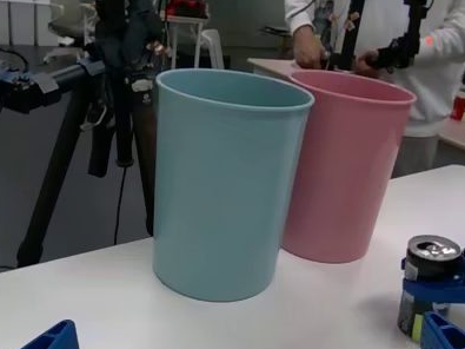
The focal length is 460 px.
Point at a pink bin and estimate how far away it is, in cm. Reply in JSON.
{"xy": [350, 145], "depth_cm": 50.5}
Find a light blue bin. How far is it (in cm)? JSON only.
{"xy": [226, 164], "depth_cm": 39.9}
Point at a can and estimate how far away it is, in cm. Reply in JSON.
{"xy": [425, 258], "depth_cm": 41.6}
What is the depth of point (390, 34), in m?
1.164
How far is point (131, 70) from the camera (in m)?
0.585
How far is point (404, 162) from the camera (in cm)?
132.5
